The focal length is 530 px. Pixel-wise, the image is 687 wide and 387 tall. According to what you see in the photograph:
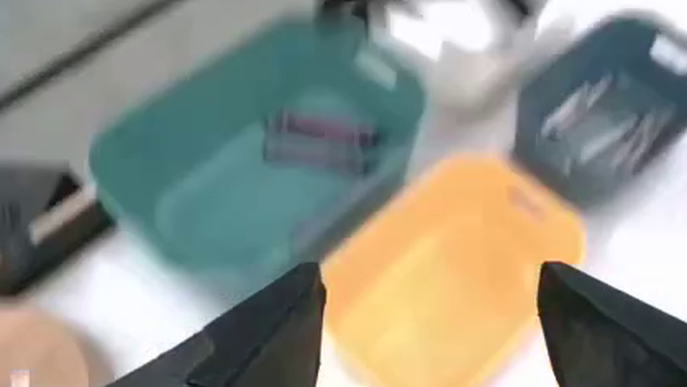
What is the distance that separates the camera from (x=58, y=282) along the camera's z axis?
38.3cm

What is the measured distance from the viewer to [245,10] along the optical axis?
1807mm

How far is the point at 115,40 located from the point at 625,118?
5.696 ft

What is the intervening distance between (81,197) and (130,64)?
144.6cm

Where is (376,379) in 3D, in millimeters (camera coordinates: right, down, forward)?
(19, 105, 297)

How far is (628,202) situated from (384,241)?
0.650 feet

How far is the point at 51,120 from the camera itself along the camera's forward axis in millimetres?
1630

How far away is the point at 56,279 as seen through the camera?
0.385m

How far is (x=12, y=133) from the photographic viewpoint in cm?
162.0

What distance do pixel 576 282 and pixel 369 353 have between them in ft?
0.834

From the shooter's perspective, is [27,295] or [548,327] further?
[27,295]

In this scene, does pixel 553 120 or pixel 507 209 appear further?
pixel 553 120

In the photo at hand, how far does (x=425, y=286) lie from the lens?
0.357 metres

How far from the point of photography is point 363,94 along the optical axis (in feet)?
1.387

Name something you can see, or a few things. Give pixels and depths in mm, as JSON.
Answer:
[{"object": "purple crayon", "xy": [322, 132], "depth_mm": 434}]

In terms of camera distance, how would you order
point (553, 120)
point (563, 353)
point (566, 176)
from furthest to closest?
point (553, 120), point (566, 176), point (563, 353)

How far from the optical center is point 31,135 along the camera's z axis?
5.278 feet

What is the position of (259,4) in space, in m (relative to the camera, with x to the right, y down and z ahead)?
(-0.278, -0.639, 1.816)
